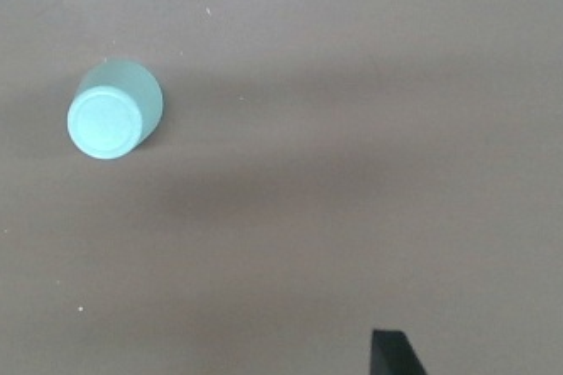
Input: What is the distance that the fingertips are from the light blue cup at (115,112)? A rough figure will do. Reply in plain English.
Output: The light blue cup at (115,112) lies roughly 13 in from the fingertips.
